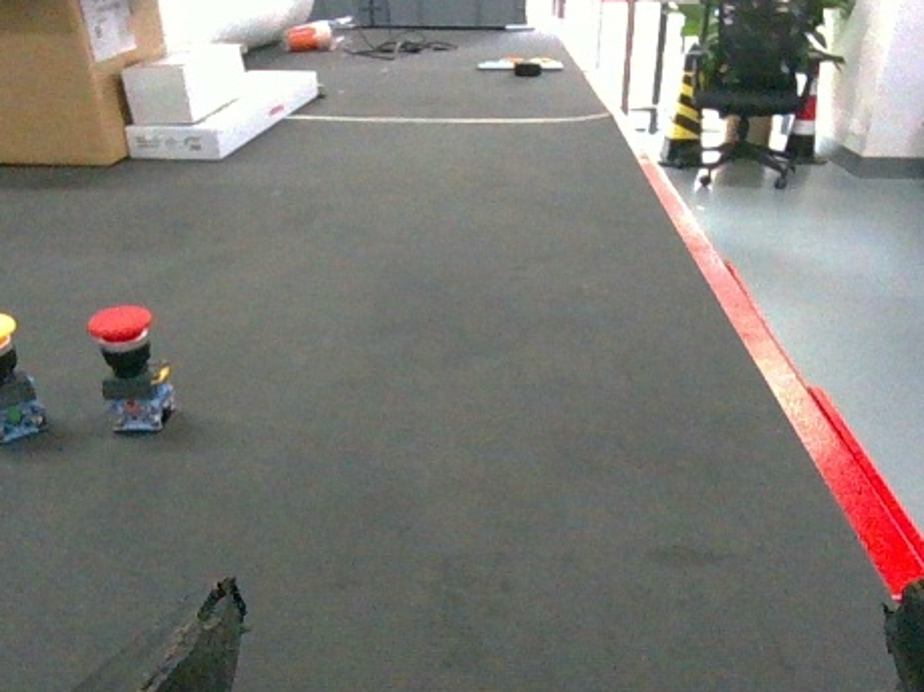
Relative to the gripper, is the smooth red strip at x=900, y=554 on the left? No.
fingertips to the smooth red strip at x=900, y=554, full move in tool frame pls Right: 21.3 cm / down: 21.3 cm / forward: 27.2 cm.
